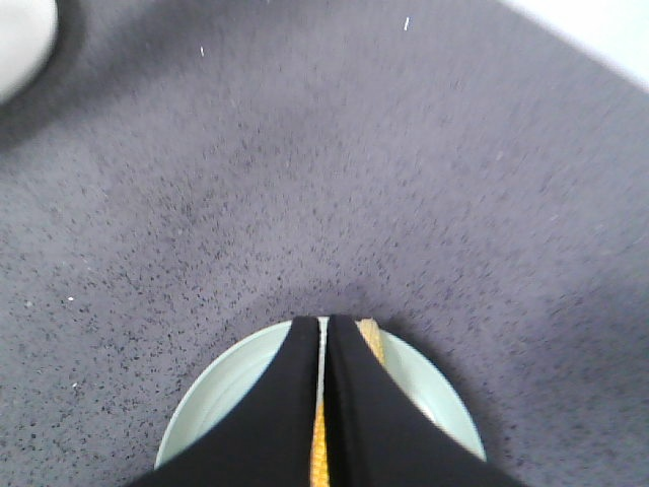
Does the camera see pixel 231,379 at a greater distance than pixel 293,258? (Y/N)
N

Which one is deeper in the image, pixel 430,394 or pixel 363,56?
pixel 363,56

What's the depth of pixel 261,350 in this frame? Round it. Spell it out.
thirty-four centimetres

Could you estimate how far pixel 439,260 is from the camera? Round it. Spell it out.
thirty-eight centimetres

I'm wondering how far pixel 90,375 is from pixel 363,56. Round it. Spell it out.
thirty-five centimetres

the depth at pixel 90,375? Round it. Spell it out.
thirty-five centimetres

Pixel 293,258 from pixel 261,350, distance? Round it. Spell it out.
eight centimetres

